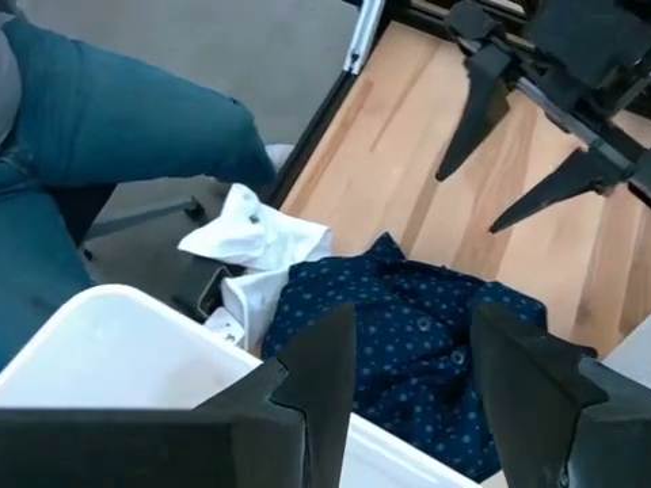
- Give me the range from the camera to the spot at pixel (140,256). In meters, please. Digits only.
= 1.381
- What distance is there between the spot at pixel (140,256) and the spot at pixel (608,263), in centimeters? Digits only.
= 127.4
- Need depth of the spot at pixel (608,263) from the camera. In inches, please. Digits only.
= 17.2
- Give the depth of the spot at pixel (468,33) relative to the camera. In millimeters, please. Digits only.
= 263
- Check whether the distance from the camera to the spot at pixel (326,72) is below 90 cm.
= No.
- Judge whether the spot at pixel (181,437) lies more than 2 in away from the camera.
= No.
